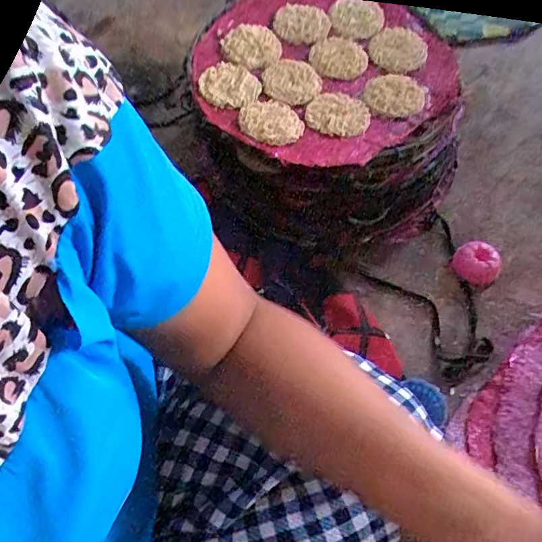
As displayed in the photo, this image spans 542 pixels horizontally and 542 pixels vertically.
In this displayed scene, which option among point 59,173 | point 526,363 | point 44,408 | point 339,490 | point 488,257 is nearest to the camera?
point 59,173

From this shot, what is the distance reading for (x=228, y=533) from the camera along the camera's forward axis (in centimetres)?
37.3

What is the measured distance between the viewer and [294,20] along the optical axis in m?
0.651

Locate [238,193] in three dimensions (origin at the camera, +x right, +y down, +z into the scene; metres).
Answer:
(-0.042, -0.099, 0.638)

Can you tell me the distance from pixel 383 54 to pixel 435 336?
1.207 ft

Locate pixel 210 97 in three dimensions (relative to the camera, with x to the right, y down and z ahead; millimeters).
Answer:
(-73, -210, 603)

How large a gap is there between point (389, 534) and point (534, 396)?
0.292m

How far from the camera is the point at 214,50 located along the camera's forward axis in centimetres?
63.9

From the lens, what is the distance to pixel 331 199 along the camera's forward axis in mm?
578

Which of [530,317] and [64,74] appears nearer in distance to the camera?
[64,74]

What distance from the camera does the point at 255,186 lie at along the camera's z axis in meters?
0.594

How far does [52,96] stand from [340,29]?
22.26 inches

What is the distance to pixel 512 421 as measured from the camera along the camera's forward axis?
0.565 meters

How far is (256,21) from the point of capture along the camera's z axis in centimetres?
67.1

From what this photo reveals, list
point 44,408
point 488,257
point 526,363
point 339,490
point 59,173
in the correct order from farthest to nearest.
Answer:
1. point 488,257
2. point 526,363
3. point 339,490
4. point 44,408
5. point 59,173

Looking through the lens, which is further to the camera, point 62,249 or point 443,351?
point 443,351

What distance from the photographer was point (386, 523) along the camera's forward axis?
1.224 ft

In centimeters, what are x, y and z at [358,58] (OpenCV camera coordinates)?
(11.1, -26.9, 63.1)

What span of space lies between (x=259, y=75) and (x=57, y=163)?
0.491 meters

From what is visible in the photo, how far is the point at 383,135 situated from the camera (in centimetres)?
58.3

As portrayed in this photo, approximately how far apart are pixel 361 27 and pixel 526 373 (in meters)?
0.500

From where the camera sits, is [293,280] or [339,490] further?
[293,280]

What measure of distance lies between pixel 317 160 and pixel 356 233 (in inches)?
5.17
